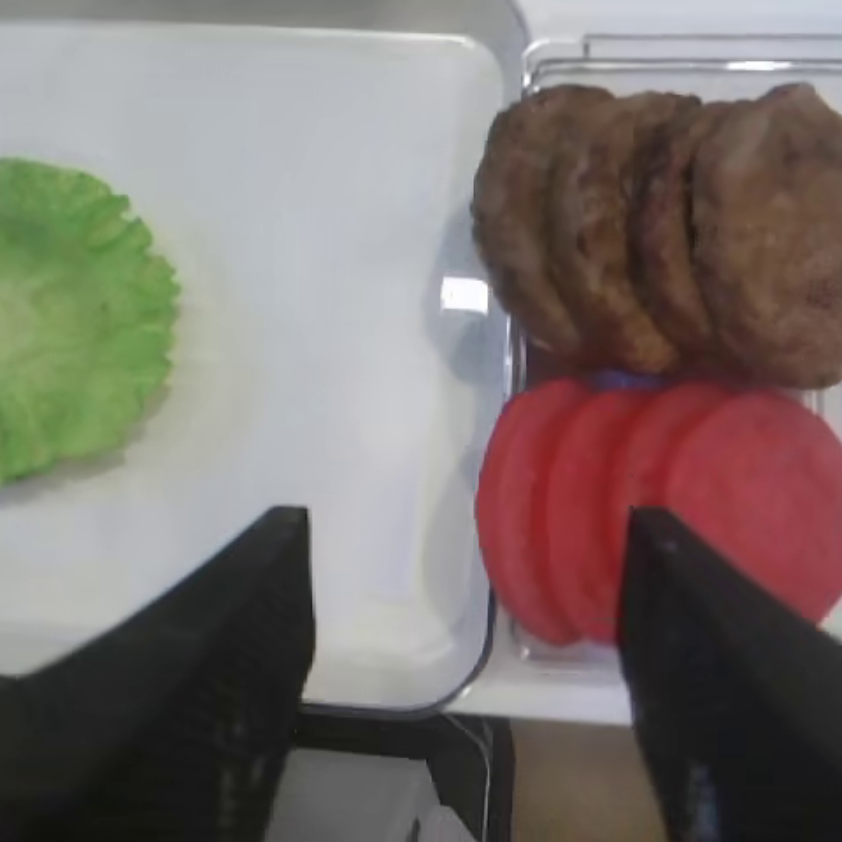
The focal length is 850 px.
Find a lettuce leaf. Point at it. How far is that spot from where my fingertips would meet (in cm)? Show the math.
Where the fingertips would meet: at (466, 569), depth ≈ 12.2 cm
Lettuce leaf: at (27, 316), depth ≈ 29.5 cm
Forward = object depth − fingertip depth = 29.5 − 12.2 = 17.3 cm
Right of the fingertips ≈ -15.1 cm
Down from the fingertips ≈ -5.2 cm
Distance = √(forward² + right² + down²) = √(17.3² + (-15.1)² + (-5.2)²) = 23.5 cm
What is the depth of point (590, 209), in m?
0.240
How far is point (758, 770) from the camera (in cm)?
7.0
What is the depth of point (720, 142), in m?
0.245
